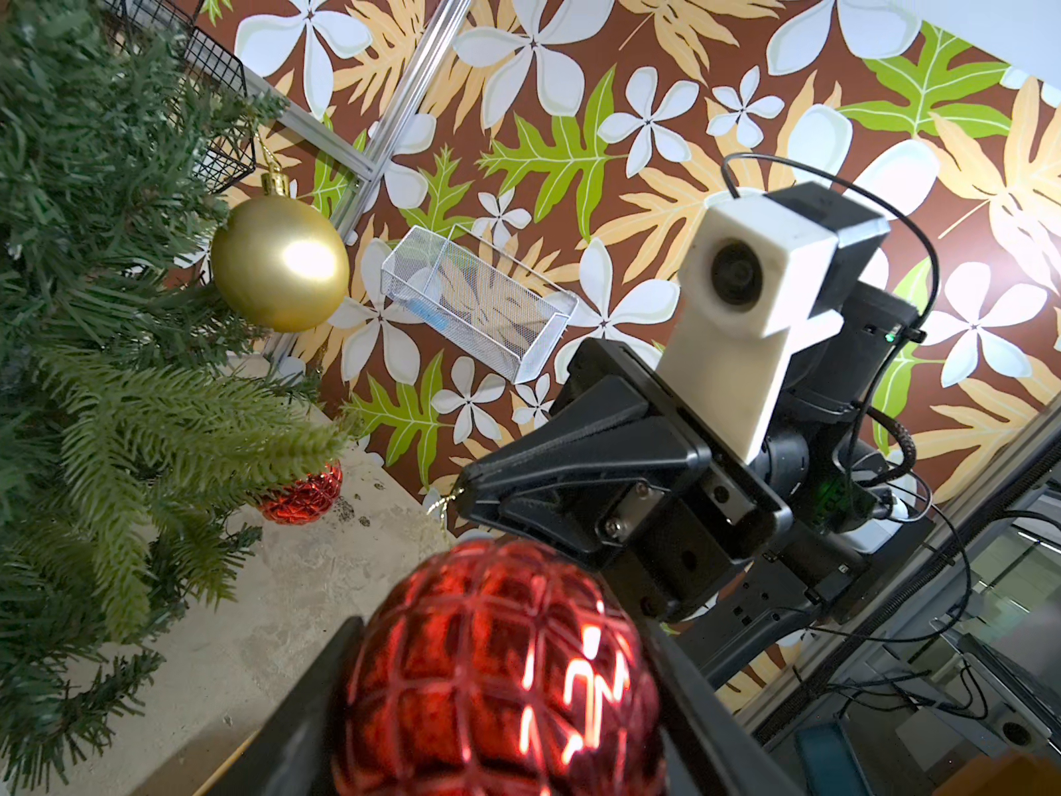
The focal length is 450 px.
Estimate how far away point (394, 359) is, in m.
0.850
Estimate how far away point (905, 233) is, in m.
0.592
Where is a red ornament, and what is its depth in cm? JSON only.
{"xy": [500, 684], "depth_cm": 6.0}
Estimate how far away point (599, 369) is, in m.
0.193
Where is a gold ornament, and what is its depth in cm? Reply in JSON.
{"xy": [279, 258], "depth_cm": 18.9}
